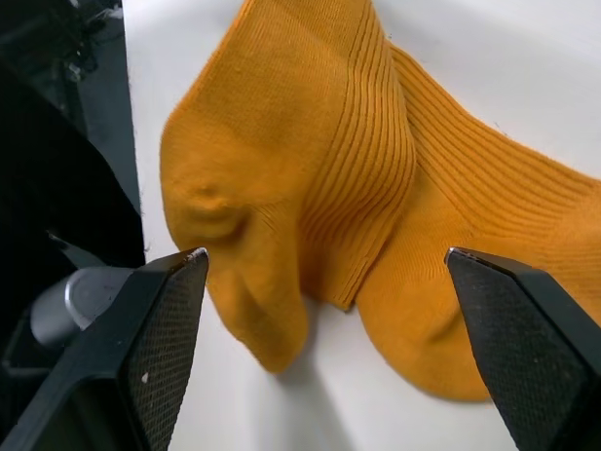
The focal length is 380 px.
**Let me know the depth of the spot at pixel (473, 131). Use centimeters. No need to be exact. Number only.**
15

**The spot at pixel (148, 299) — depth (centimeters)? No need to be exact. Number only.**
7

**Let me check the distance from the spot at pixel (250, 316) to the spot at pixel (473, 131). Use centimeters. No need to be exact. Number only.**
11

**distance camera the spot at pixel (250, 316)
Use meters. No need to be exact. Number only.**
0.12

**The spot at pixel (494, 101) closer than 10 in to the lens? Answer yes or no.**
yes

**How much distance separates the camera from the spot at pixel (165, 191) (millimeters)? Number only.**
110

